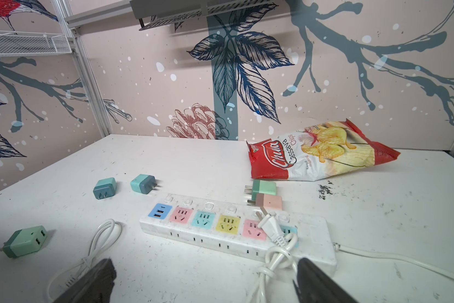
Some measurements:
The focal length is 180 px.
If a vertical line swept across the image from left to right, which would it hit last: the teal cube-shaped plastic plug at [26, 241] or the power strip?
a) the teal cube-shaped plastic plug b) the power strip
b
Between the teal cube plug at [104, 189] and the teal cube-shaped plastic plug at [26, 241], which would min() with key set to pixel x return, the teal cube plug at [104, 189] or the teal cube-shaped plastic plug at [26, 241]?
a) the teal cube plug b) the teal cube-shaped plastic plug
b
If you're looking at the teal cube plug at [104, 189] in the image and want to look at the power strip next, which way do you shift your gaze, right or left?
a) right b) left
a
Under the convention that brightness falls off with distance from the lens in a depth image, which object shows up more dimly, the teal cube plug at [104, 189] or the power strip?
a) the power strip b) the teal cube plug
b
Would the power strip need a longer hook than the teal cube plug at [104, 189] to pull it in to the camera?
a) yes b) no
b
